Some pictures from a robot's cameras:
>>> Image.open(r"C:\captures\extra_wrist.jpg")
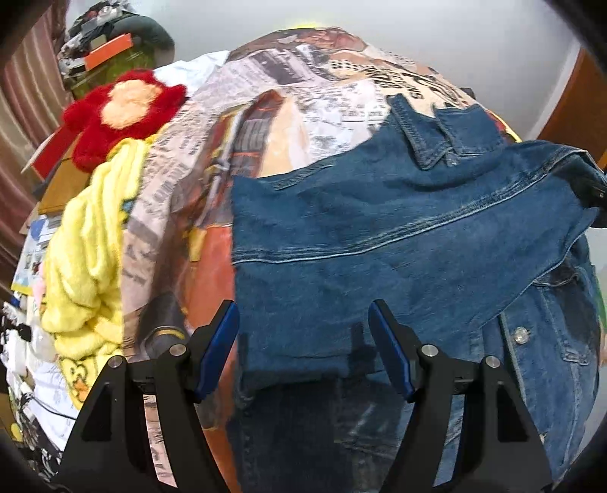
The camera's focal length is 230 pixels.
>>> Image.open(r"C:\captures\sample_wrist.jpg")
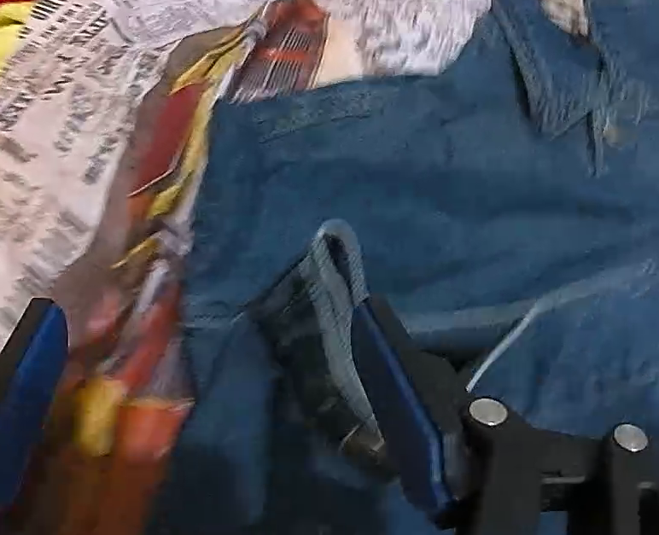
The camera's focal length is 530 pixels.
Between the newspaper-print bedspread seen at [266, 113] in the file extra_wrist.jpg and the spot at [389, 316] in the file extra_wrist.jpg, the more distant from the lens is the newspaper-print bedspread seen at [266, 113] in the file extra_wrist.jpg.
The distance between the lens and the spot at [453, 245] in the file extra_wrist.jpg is 173 millimetres.
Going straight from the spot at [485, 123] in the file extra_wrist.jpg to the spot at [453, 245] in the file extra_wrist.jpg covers 229 millimetres.
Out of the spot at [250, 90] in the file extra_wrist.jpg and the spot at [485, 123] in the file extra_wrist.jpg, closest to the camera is the spot at [485, 123] in the file extra_wrist.jpg.
